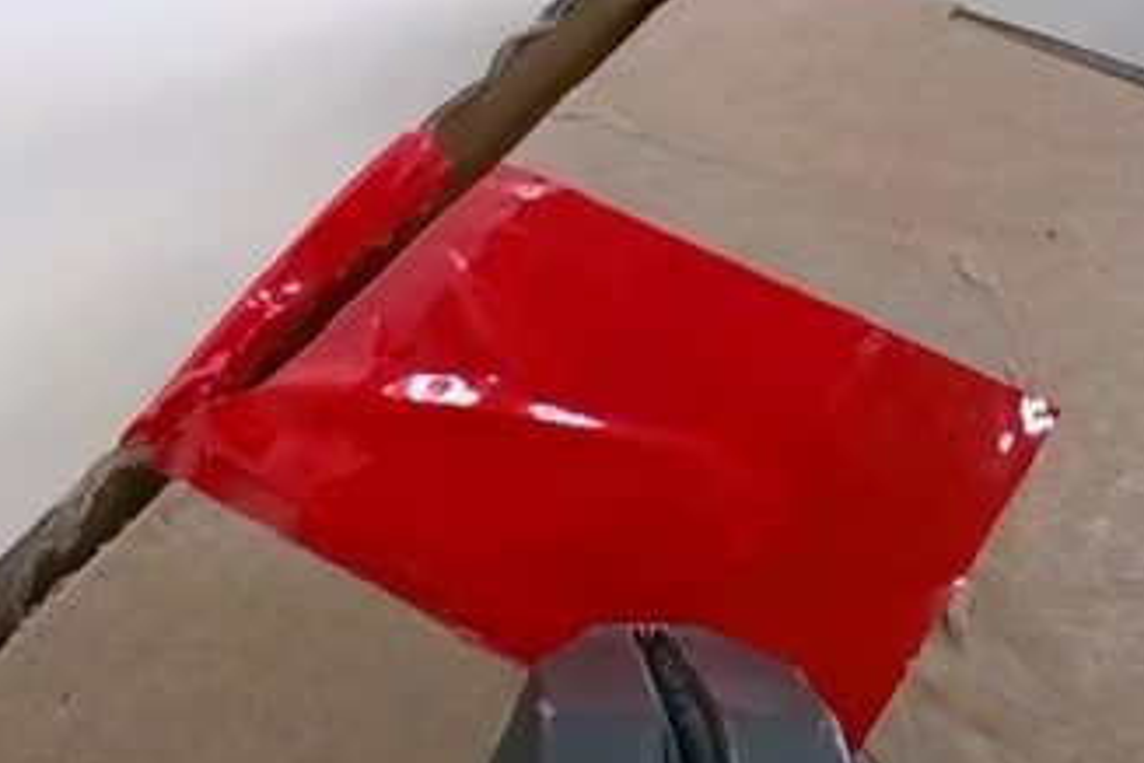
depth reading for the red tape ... 11.7 cm
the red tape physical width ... 5.8 cm
